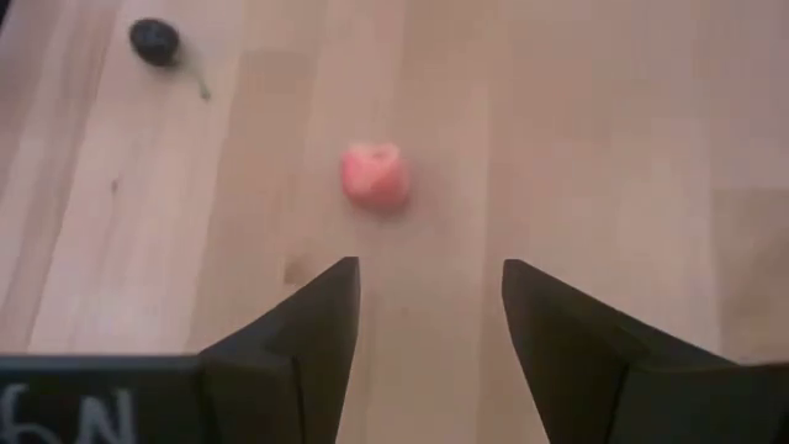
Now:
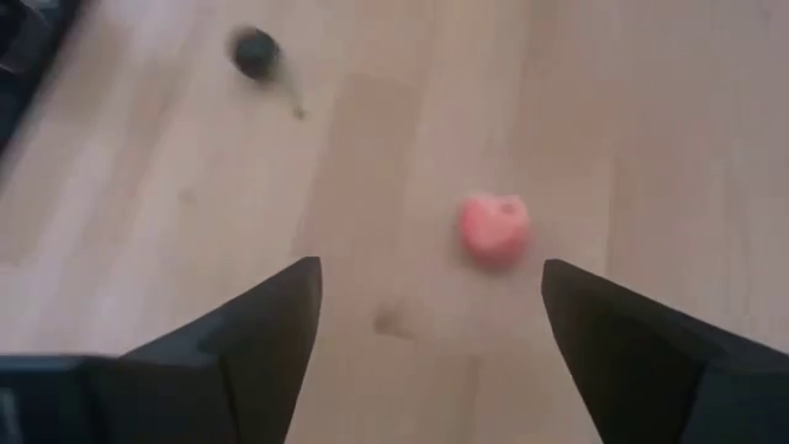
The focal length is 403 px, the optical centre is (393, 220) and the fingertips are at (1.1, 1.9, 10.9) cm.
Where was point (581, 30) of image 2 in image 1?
out of view
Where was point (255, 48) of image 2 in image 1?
[153, 38]
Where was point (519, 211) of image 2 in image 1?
[390, 156]
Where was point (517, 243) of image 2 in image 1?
[391, 186]
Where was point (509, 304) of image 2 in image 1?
[398, 242]
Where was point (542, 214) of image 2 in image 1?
[423, 154]
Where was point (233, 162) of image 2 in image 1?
[150, 148]
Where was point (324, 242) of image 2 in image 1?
[234, 208]
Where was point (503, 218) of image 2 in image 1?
[373, 165]
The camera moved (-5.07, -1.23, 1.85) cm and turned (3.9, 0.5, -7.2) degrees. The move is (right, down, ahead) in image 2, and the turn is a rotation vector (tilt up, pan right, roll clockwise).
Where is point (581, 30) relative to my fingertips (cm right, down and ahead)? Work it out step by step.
Match in image 1: out of view, so can't triangulate
Estimated depth ~ 21.0 cm
Right of the camera = (x - centre x) * depth / focal length = (581 - 393) * 21.0 / 403 = 9.8 cm
Down from the camera = (y - centre y) * depth / focal length = (30 - 220) * 21.0 / 403 = -9.9 cm
Offset = (right, down, depth) - fingertips = (9.8, -9.9, 21.0) - (1.1, 1.9, 10.9) = (8.7, -11.8, 10.1) cm
Is that point where the fingertips would close? no
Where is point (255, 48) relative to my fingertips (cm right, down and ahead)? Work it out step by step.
Match in image 1: (153, 38)
Lens distortion: small
With the camera's turn undone = (153, 38) rotated by (-3.9, -0.5, 7.2) degrees = (178, 41)
Parallax in x = 178 - 255 = -77 px
Pixels from centre = 178 - 393 = -215 px
Depth = (focal length * move right - pixels from centre * move ahead) / parallax = (403 * (-5.07) - (-215) * 1.85) / (-77) = (-2043.21 - (-397.75)) / (-77) = -1645.46 / (-77) = 21.4 cm
Right of the camera = (x - centre x) * depth / focal length = (255 - 393) * 21.4 / 403 = -7.3 cm
Down from the camera = (y - centre y) * depth / focal length = (48 - 220) * 21.4 / 403 = -9.1 cm
Offset = (right, down, depth) - fingertips = (-7.3, -9.1, 21.4) - (1.1, 1.9, 10.9) = (-8.4, -11.0, 10.5) cm
Is that point where the fingertips would close? no
